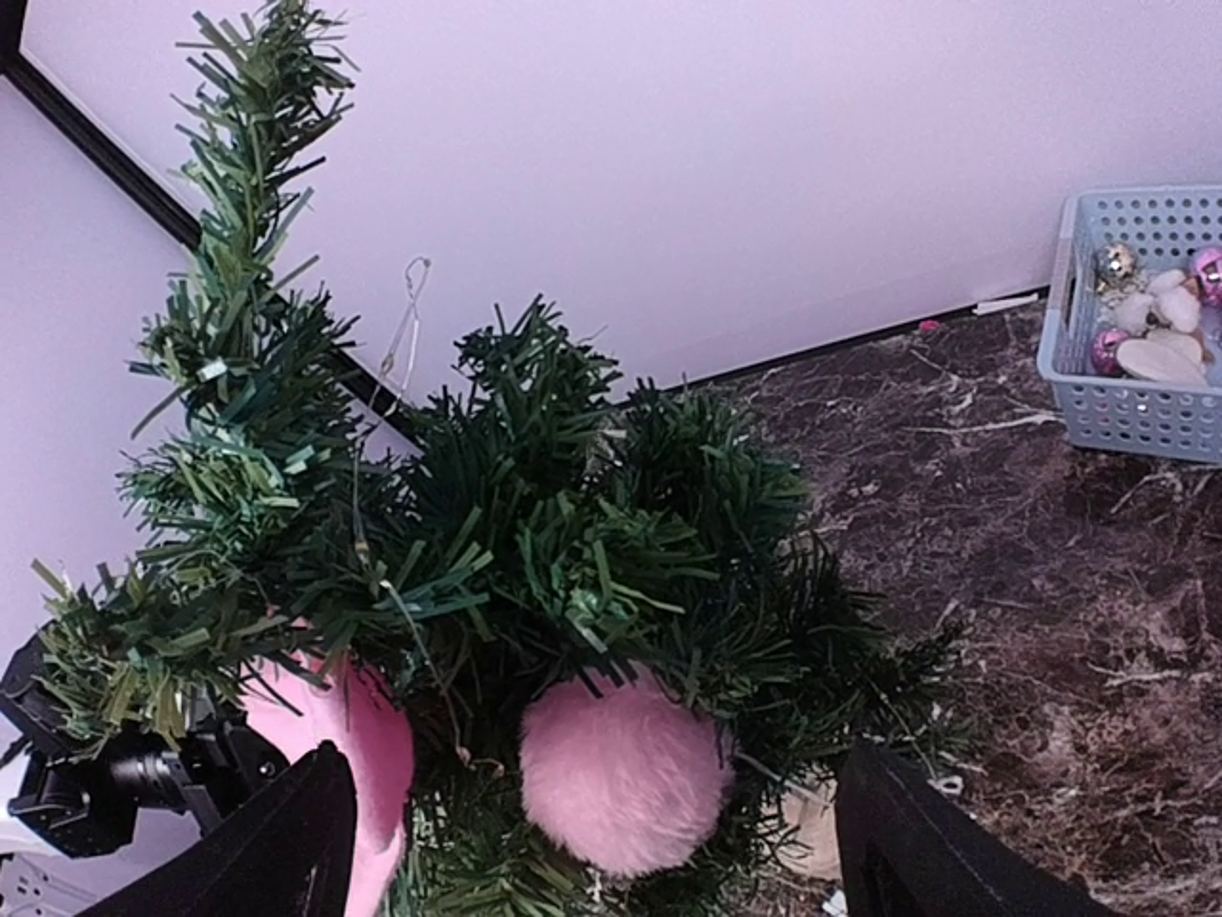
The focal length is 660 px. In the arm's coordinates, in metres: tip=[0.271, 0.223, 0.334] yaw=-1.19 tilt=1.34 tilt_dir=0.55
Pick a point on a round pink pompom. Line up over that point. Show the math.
Round pink pompom: at (625, 772)
Going straight down, the gripper lands at: (944, 905)
Gap right in the image ≈ -0.017 m
Gap up in the image ≈ 0.017 m
Image right, in the arm's axes = (cos(yaw), sin(yaw)) = (cos(-1.19), sin(-1.19)) = (0.372, -0.928)
Image up, in the arm's axes = (-sin(yaw), cos(yaw)) = (0.928, 0.372)
Move = gap right × image right + gap up × image up = -0.017 × (0.372, -0.928) + 0.017 × (0.928, 0.372) = (0.009, 0.022) m
New position = tip + move = (0.271, 0.223) + (0.009, 0.022) = (0.280, 0.245) m
Distance to move = √(0.009² + 0.022²) = 0.024 m
Lined up before the move (within 0.02 m)? 0.024 ≥ 0.02, so no
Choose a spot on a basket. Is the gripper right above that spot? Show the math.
Basket: at (1121, 415)
Going straight down, the gripper lands at: (944, 905)
Gap right in the image ≈ 0.214 m
Gap up in the image ≈ 0.225 m
Image right, in the arm's axes = (cos(yaw), sin(yaw)) = (cos(-1.19), sin(-1.19)) = (0.372, -0.928)
Image up, in the arm's axes = (-sin(yaw), cos(yaw)) = (0.928, 0.372)
Move = gap right × image right + gap up × image up = 0.214 × (0.372, -0.928) + 0.225 × (0.928, 0.372) = (0.288, -0.115) m
New position = tip + move = (0.271, 0.223) + (0.288, -0.115) = (0.559, 0.108) m
Distance to move = √(0.288² + (-0.115)²) = 0.310 m
Lined up (within 0.02 m)? 0.310 ≥ 0.02, so no
